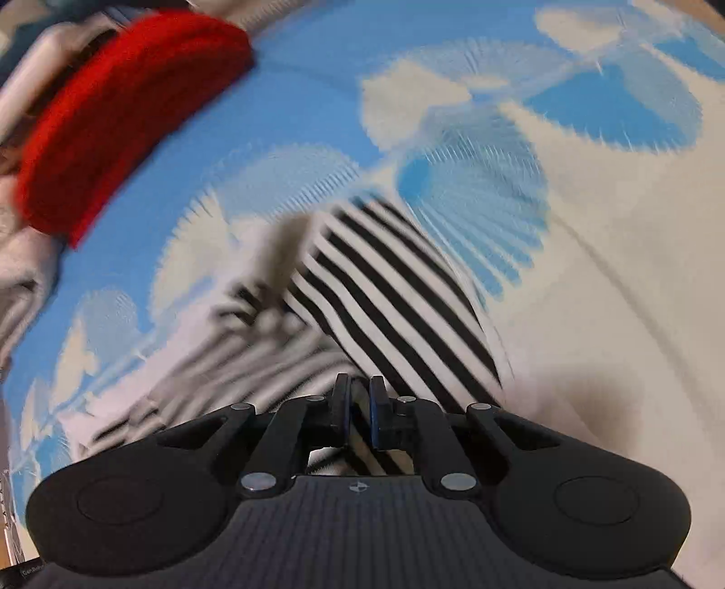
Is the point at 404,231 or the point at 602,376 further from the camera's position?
the point at 404,231

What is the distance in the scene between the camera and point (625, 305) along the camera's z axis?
0.177 metres

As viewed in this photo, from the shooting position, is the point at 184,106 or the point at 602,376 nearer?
the point at 602,376

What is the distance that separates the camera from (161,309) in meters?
0.344

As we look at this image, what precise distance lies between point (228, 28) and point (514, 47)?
505 mm

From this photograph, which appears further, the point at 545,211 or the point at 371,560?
the point at 545,211

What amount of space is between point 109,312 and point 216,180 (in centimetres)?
24.4

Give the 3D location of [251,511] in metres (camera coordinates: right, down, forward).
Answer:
(-0.018, 0.035, 0.048)

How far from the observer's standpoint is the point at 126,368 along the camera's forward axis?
1.095 feet

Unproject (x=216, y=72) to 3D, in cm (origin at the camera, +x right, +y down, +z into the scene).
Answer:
(-27.1, -43.6, 48.5)

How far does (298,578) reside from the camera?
0.113 feet

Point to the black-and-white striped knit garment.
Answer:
(390,295)

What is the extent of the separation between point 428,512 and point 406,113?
0.360m

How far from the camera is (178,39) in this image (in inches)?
15.39

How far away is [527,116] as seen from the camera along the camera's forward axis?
262mm

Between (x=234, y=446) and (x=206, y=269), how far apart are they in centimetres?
30.5

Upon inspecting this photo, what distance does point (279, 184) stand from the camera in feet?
1.127

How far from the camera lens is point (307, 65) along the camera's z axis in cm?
44.4
